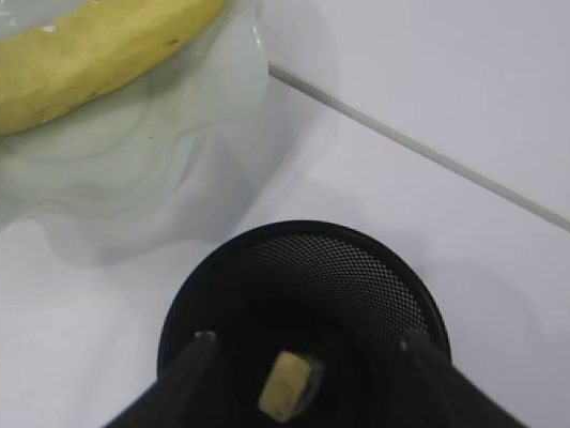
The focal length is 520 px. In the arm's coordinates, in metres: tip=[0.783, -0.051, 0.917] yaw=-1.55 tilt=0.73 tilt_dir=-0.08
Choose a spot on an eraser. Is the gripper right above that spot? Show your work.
Eraser: at (286, 386)
Spot straight below the gripper: (280, 368)
Offset right in the image ≈ 0.003 m
Offset up in the image ≈ -0.007 m
Image right, in the arm's axes = (cos(yaw), sin(yaw)) = (cos(-1.55), sin(-1.55)) = (0.021, -1.000)
Image up, in the arm's axes = (-sin(yaw), cos(yaw)) = (1.000, 0.021)
Move = offset right × image right + offset up × image up = 0.003 × (0.021, -1.000) + (-0.007) × (1.000, 0.021) = (-0.007, -0.003) m
New position = tip + move = (0.783, -0.051) + (-0.007, -0.003) = (0.776, -0.054) m
Distance to move = √((-0.007)² + (-0.003)²) = 0.008 m
Lined up (within 0.02 m)? 0.008 < 0.02, so yes
